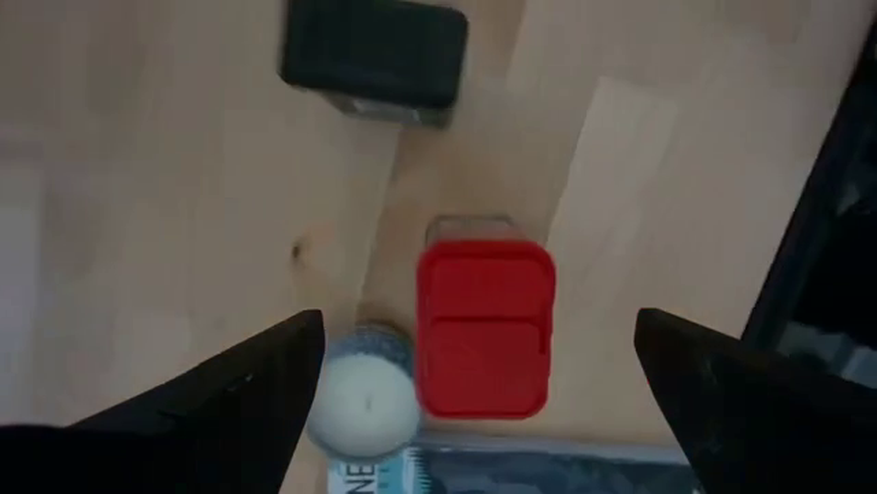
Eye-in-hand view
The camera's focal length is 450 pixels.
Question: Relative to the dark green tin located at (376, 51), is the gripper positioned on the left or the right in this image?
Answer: right

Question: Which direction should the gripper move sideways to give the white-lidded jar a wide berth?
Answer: right

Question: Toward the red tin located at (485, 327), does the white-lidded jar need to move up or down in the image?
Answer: up

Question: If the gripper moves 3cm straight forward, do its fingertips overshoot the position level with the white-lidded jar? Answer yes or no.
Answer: no

